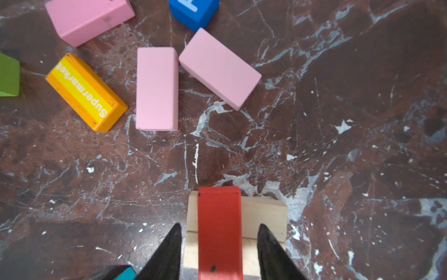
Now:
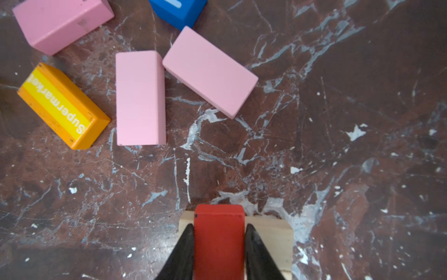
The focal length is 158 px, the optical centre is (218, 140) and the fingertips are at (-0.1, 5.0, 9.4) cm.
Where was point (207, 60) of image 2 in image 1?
[218, 58]
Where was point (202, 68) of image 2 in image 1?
[214, 65]
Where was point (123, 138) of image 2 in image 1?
[141, 123]
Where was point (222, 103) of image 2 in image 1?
[230, 96]
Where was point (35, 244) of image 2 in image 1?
[52, 219]
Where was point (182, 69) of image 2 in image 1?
[197, 65]
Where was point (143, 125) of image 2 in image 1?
[160, 112]
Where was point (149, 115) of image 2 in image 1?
[166, 103]
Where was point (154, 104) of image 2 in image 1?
[171, 94]
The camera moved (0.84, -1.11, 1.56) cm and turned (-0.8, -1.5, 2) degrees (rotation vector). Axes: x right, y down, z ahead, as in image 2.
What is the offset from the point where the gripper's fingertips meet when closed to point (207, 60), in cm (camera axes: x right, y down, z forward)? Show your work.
Match in image 1: (218, 58)
Lens distortion: small
Without the rotation = (218, 58) rotated by (0.8, 1.5, -2) degrees = (219, 55)
Disparity in x = 219 - 207 = 12 px
Pixels from centre = 219 - 218 = 1 px
Depth = (focal length · move right - pixels from centre · move ahead) / disparity = (158 · 0.84 - 1 · 1.56) / 12 = (132.72 - 1.56) / 12 = 131.16 / 12 = 10.9 cm
Right of the camera ≈ -0.7 cm
Down from the camera ≈ -5.2 cm
From the fingertips = (right, down, depth) - fingertips = (-0.7, -5.2, 10.9) - (-0.1, 5.0, 9.4) = (-0.6, -10.2, 1.5) cm
Between the fingers? no
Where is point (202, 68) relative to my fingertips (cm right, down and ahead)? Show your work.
Match in image 1: (214, 65)
Lens distortion: small
Without the rotation = (214, 65) rotated by (0.8, 1.5, -2) degrees = (215, 62)
Disparity in x = 215 - 202 = 13 px
Pixels from centre = 215 - 218 = -3 px
Depth = (focal length · move right - pixels from centre · move ahead) / disparity = (158 · 0.84 - (-3) · 1.56) / 13 = (132.72 - (-4.68)) / 13 = 137.4 / 13 = 10.6 cm
Right of the camera ≈ -1.0 cm
Down from the camera ≈ -4.5 cm
From the fingertips = (right, down, depth) - fingertips = (-1.0, -4.5, 10.6) - (-0.1, 5.0, 9.4) = (-0.9, -9.5, 1.2) cm
Between the fingers? no
